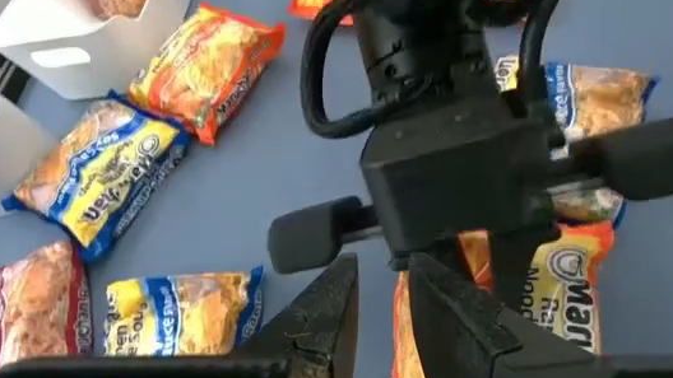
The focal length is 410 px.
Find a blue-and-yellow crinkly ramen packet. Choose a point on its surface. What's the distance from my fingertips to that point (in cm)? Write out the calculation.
Where the fingertips would meet: at (384, 270), depth ≈ 11.0 cm
Blue-and-yellow crinkly ramen packet: at (89, 187), depth ≈ 33.5 cm
Ahead = object depth - fingertip depth = 33.5 - 11.0 = 22.5 cm
Right of the fingertips ≈ -22.0 cm
Down from the fingertips ≈ -2.8 cm
Distance = √(ahead² + right² + down²) = √(22.5² + (-22.0)² + (-2.8)²) = 31.6 cm
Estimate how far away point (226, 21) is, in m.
0.389
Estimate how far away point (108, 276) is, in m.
0.323
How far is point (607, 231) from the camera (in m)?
0.234
